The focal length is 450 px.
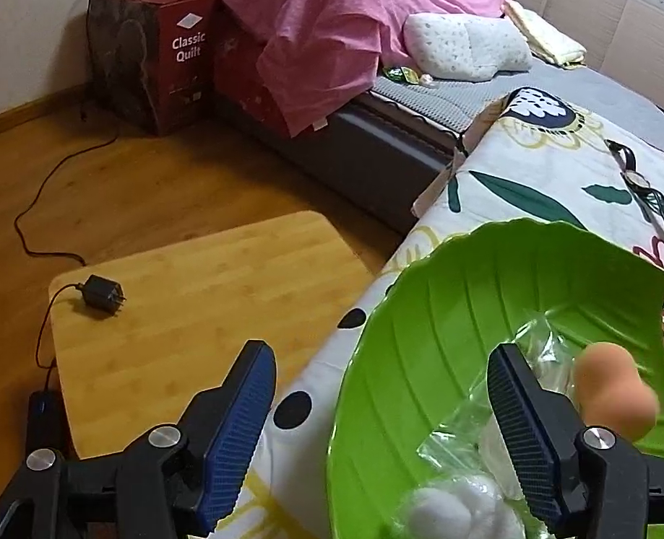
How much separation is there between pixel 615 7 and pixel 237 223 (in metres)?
3.385

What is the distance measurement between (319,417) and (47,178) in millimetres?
1555

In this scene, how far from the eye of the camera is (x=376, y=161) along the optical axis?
1.288m

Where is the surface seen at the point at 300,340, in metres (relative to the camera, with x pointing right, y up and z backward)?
(-0.053, -0.117, -0.731)

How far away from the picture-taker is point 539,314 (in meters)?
0.236

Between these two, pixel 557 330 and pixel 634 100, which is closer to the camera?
pixel 557 330

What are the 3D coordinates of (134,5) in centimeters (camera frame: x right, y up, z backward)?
(-74.1, 92.1, -128.1)

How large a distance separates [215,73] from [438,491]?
1.741 m

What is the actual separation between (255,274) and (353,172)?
665mm

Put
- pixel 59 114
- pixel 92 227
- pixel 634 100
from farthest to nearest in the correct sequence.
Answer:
pixel 634 100 > pixel 59 114 > pixel 92 227

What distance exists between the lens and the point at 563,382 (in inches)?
7.44

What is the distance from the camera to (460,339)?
0.215 metres

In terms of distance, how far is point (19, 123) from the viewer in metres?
1.505

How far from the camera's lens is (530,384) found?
0.094 m

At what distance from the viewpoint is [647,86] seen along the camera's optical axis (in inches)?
104.97

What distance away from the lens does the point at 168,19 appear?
1282 millimetres

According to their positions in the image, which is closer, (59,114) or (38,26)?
(38,26)

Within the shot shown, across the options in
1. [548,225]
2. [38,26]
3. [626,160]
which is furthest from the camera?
[38,26]

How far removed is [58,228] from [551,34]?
96.62 inches

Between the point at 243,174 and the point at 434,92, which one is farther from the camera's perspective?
the point at 243,174

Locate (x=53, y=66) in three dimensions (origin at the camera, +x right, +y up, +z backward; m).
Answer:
(-1.232, 0.833, -1.499)

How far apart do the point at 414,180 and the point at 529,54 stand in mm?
964

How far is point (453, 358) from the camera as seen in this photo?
0.209 m
